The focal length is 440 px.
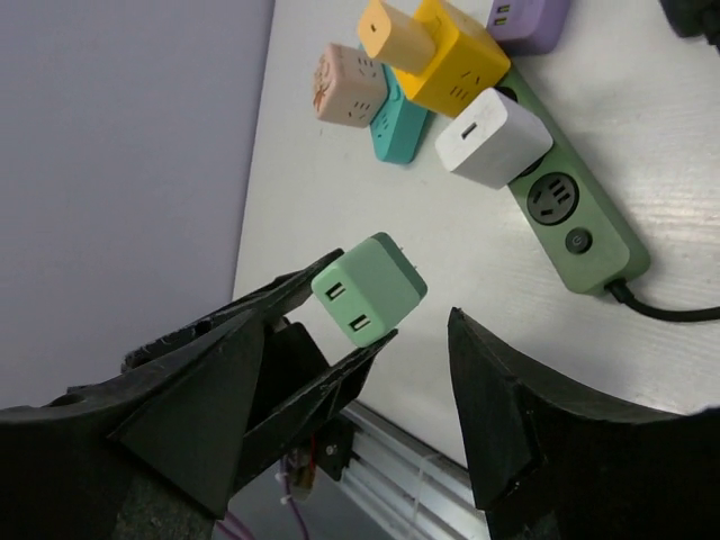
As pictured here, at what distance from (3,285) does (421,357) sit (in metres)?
0.572

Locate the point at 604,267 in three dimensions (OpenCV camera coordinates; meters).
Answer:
(0.144, 0.000, 0.268)

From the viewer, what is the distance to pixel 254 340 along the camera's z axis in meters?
0.140

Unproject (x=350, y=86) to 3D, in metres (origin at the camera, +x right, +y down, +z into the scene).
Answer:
(-0.017, -0.169, 0.410)

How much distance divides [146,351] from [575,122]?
12.52 inches

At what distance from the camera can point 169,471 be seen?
8.2 cm

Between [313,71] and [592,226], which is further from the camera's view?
[313,71]

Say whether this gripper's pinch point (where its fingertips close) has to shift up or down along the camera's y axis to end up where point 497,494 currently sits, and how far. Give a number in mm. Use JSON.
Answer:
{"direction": "down", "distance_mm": 29}

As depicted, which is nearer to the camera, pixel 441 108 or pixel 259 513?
pixel 441 108

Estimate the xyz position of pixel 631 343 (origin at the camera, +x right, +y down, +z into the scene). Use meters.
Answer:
(0.167, 0.049, 0.279)

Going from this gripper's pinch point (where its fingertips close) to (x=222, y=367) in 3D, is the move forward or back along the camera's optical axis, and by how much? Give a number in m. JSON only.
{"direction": "back", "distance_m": 0.039}

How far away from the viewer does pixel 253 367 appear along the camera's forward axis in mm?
139

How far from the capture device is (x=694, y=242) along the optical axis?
0.845 ft

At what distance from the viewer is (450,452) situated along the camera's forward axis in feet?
1.256

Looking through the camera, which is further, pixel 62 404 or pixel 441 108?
pixel 441 108

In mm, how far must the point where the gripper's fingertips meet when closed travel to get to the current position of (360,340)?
54

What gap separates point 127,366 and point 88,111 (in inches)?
22.20

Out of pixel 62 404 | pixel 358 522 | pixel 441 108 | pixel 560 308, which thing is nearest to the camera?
pixel 62 404

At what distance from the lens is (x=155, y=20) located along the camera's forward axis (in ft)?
2.172

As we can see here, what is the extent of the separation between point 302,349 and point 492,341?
18.0cm

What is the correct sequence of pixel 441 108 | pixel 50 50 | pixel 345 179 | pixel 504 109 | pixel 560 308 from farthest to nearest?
pixel 50 50 > pixel 345 179 > pixel 441 108 > pixel 560 308 > pixel 504 109

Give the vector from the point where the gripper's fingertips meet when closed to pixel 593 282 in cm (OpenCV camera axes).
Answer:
(14.5, -0.9, 12.4)

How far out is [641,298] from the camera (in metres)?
0.277

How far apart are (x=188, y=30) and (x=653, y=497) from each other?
0.822m

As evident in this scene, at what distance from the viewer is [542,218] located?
0.989 ft

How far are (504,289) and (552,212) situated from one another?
83 millimetres

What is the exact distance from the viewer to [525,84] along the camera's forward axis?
33.8cm
